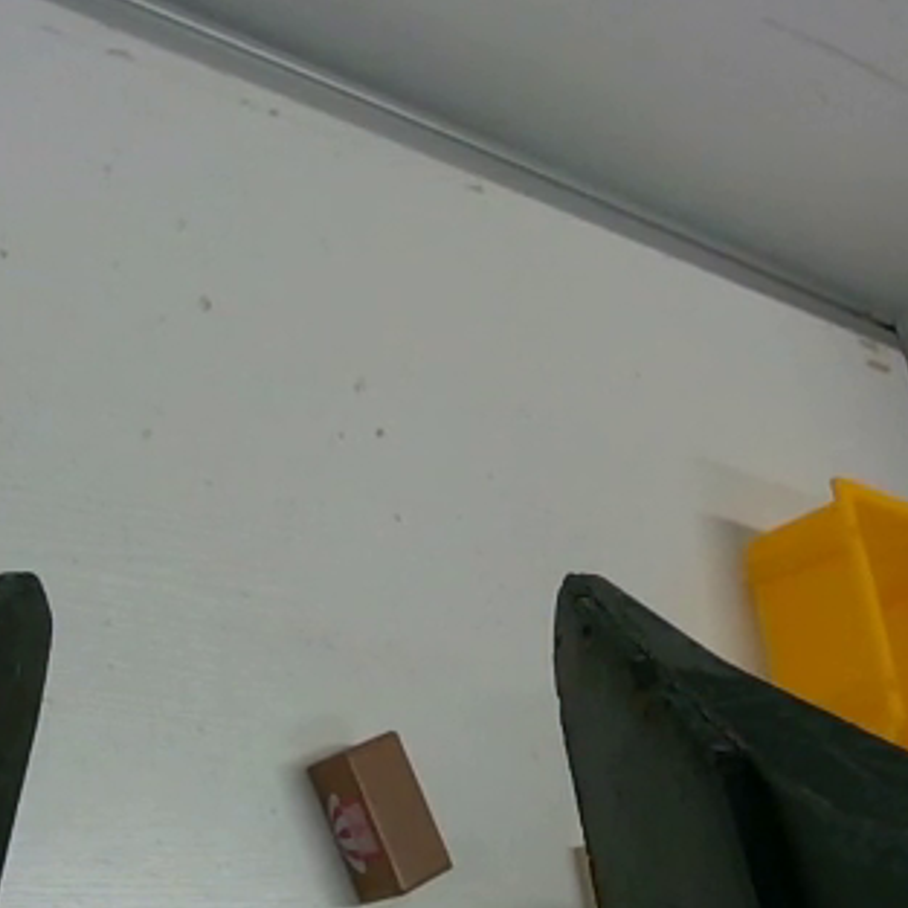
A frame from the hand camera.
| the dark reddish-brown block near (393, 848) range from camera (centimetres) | 42.4 |
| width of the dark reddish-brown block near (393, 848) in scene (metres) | 0.038 |
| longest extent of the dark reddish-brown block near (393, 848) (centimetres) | 5.5 |
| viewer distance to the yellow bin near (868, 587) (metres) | 0.583 |
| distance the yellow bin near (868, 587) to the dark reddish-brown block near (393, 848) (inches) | 12.2 |
